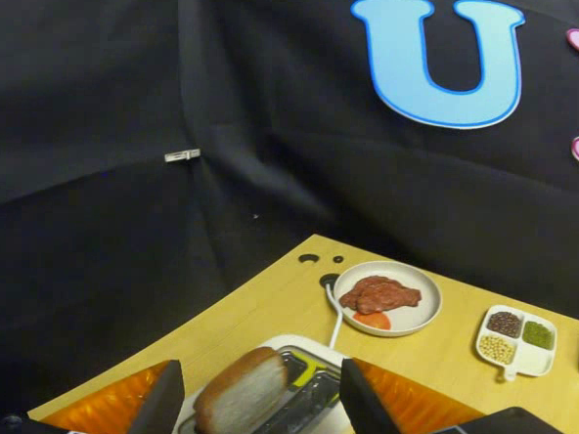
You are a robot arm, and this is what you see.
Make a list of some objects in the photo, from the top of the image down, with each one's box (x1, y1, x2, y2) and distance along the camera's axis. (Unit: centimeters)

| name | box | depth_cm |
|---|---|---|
| white round plate | [334, 261, 441, 337] | 51.8 |
| brown meat steak | [356, 282, 422, 315] | 55.1 |

